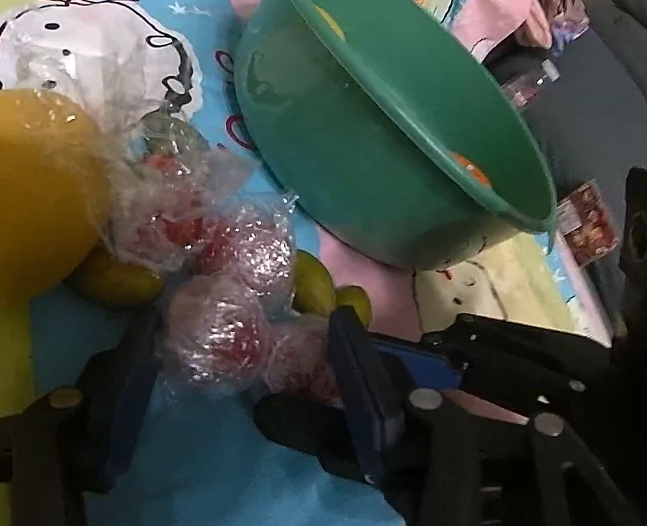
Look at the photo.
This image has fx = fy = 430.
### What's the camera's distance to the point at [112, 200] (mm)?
about 93 mm

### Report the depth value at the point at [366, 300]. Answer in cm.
about 17.1 cm

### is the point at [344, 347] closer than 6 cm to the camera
no

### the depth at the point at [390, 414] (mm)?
about 79 mm

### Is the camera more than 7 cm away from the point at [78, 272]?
yes

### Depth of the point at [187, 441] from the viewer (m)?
about 0.111 m

